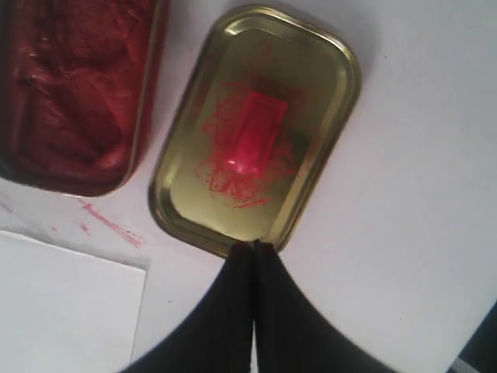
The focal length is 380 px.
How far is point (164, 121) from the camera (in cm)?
21.4
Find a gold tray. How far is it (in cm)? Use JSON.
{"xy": [262, 54], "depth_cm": 20.4}
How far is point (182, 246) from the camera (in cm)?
22.8
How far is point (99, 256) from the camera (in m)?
0.232
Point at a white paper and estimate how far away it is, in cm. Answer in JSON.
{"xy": [70, 311], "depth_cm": 24.0}
